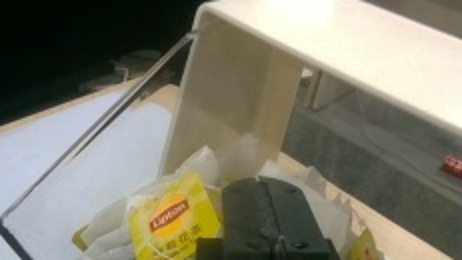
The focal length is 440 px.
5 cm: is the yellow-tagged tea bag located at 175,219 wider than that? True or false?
false

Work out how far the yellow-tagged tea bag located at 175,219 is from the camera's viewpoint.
139 mm

